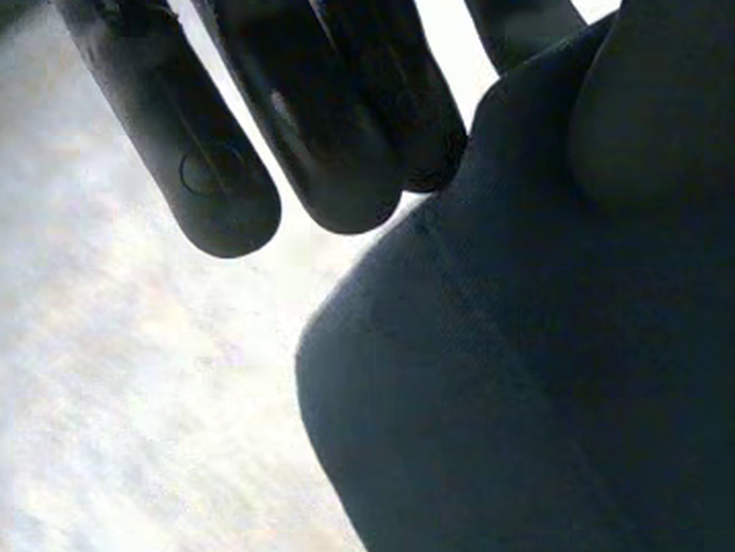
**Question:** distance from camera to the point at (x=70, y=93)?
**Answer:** 1.033 m

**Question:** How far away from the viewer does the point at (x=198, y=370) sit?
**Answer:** 0.796 m

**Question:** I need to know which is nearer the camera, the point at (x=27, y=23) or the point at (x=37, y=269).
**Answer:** The point at (x=37, y=269)

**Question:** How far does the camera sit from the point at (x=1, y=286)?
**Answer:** 0.939 m

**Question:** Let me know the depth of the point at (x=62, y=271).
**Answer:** 0.914 m

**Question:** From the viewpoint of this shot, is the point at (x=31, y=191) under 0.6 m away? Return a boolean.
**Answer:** False

